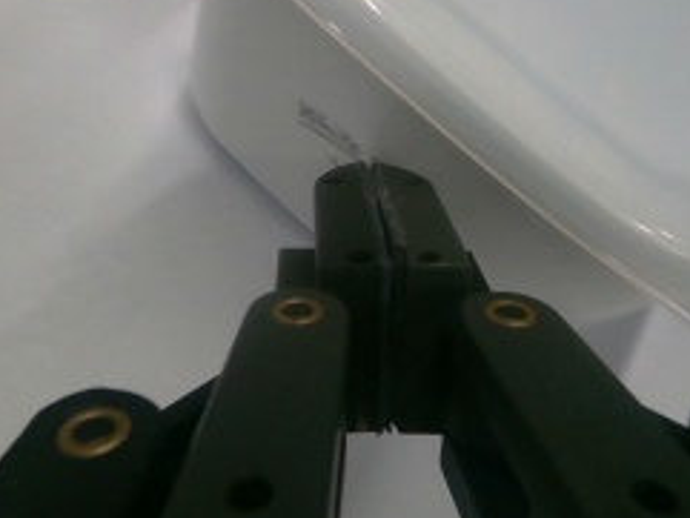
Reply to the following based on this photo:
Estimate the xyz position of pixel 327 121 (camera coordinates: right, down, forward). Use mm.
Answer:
(-3, -22, 98)

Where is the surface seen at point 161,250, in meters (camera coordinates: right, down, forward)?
(-0.037, -0.002, 0.125)

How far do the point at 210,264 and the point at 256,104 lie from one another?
3.4 cm

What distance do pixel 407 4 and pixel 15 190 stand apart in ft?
0.276

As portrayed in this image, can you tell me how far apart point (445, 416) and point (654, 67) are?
66mm

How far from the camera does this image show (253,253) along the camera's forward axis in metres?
0.132

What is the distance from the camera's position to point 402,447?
0.128 m

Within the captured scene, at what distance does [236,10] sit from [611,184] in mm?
64

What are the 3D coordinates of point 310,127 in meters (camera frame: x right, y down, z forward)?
(-0.006, -0.022, 0.104)

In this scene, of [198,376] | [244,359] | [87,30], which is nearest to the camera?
[244,359]

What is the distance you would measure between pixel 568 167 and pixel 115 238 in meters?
0.085

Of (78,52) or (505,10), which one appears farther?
(78,52)

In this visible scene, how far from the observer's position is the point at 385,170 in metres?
0.099

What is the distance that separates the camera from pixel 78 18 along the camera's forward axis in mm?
139

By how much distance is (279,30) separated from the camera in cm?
9.7

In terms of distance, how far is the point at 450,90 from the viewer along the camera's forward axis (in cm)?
8.3

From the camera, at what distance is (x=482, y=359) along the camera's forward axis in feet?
0.220

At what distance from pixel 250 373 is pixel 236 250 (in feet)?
0.231

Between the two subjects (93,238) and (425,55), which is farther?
(93,238)

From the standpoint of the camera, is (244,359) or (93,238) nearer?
(244,359)

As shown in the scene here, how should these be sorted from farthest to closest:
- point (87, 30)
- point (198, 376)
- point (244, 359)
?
point (87, 30) → point (198, 376) → point (244, 359)

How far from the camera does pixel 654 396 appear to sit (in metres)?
0.158

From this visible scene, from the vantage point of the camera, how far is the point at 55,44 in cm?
13.4
